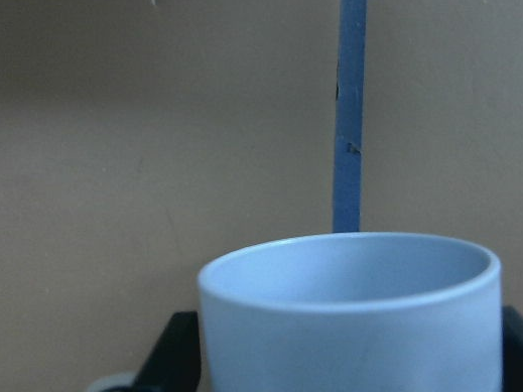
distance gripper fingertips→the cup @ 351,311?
About 2.2 inches from the cup @ 351,311.
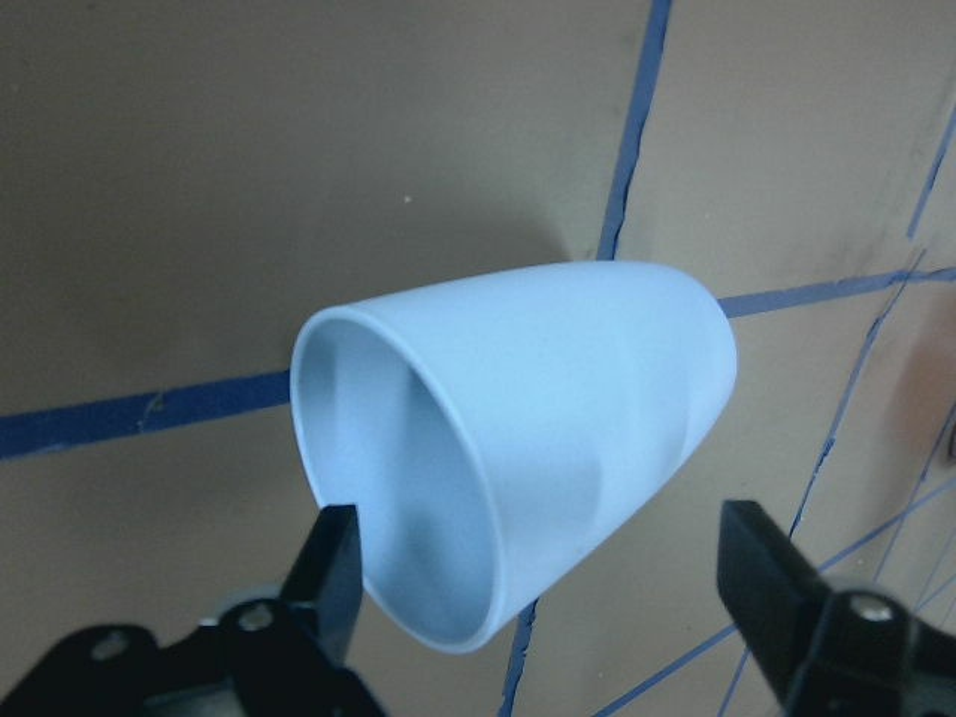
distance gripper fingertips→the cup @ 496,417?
About 1.6 inches from the cup @ 496,417.
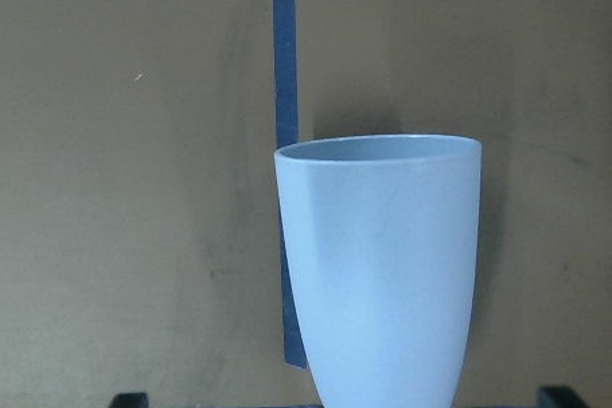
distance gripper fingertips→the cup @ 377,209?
About 2.7 inches from the cup @ 377,209.
